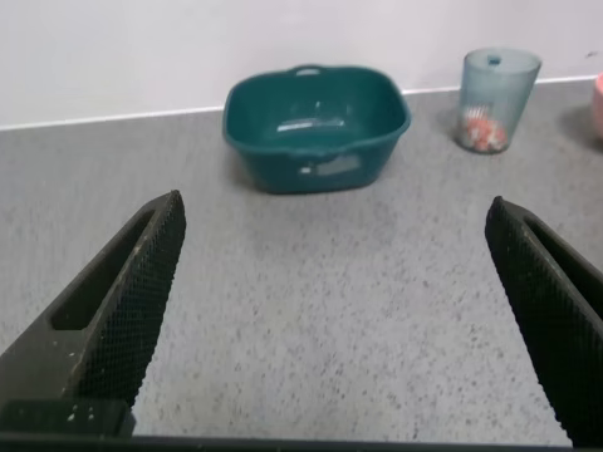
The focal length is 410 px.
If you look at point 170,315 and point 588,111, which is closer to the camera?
point 170,315

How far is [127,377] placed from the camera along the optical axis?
8.3cm

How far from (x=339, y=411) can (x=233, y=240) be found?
0.21 metres

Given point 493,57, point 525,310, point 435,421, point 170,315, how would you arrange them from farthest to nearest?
point 493,57, point 170,315, point 435,421, point 525,310

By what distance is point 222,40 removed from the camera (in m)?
0.61

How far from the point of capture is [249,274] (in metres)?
0.40

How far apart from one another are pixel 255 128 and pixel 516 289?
48.7 cm

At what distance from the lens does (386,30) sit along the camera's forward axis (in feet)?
2.00

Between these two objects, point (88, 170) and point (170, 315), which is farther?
point (88, 170)

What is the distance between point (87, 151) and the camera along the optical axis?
0.59 meters

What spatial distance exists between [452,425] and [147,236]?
0.27 m

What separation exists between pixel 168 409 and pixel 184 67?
512 mm

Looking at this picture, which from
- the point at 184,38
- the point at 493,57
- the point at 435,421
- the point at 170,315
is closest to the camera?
the point at 435,421

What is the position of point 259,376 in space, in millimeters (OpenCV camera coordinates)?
(-33, 117, 316)

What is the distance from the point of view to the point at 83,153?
59.1cm

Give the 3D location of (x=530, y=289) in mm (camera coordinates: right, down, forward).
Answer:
(54, 15, 96)

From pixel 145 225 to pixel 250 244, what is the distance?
32.7 cm

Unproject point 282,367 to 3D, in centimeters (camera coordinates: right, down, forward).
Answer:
(-1.5, 11.1, 32.0)

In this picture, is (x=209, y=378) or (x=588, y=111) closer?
(x=209, y=378)

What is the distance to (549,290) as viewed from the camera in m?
0.09

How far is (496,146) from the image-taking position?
0.51 m

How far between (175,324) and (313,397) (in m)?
0.14

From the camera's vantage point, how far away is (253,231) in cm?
44.2
